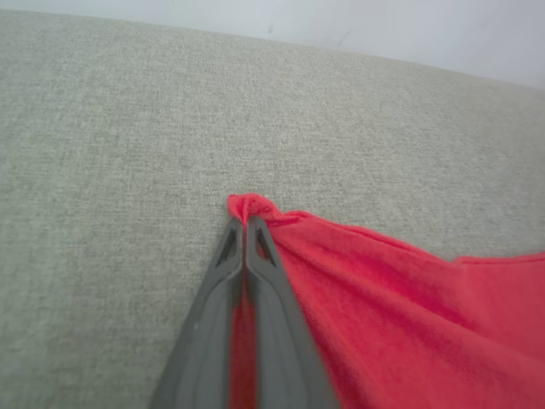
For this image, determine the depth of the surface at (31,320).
2.6in.
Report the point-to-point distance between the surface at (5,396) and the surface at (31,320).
0.7in.
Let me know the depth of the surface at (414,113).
6.4in.
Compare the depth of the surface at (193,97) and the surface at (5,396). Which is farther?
The surface at (193,97).
